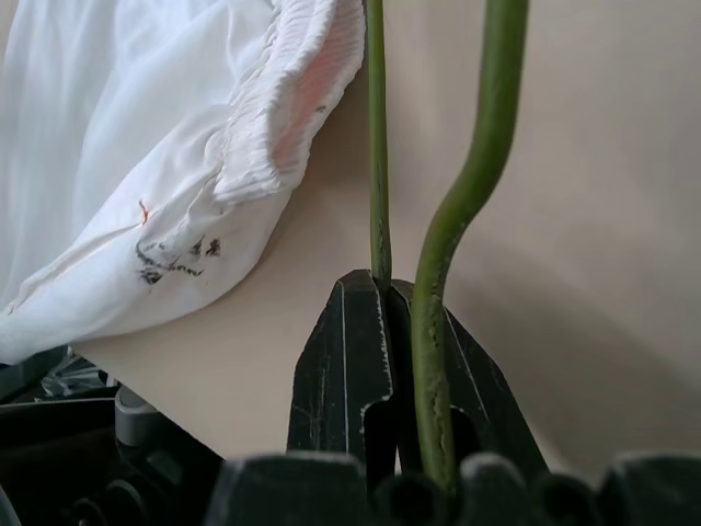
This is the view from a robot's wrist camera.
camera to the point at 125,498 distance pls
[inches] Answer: 12.5
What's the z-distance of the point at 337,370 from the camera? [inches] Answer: 2.4
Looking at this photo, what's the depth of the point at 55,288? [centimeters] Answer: 18.3
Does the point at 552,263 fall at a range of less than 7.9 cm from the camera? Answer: nope
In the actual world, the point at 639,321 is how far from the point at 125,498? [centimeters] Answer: 35.8
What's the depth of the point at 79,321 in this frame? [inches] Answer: 7.2
